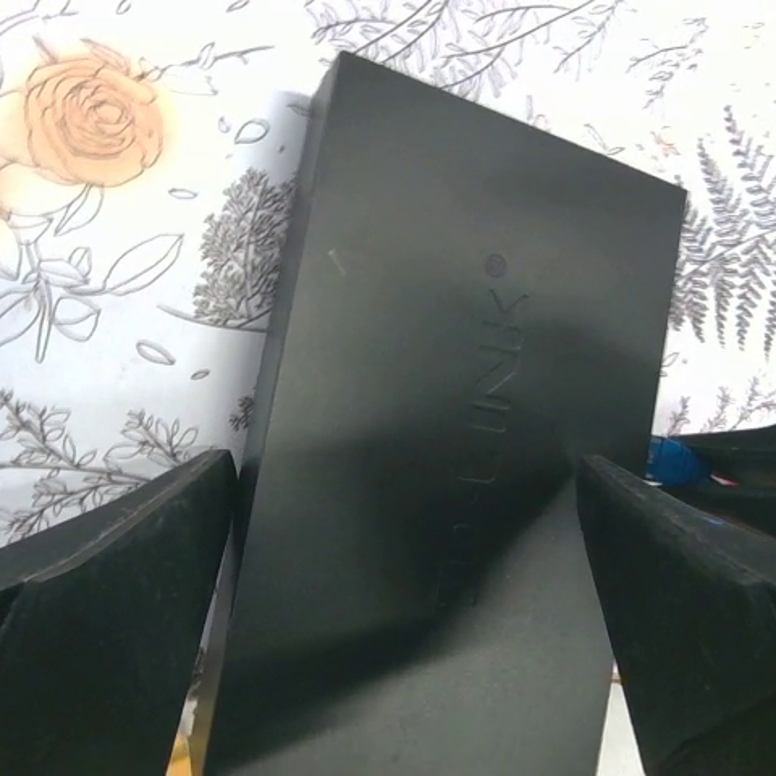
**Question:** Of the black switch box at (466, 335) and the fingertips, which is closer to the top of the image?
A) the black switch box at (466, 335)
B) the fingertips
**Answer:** A)

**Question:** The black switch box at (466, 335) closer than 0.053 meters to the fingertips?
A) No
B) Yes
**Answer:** B)

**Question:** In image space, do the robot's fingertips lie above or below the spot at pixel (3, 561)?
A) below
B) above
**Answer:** B)

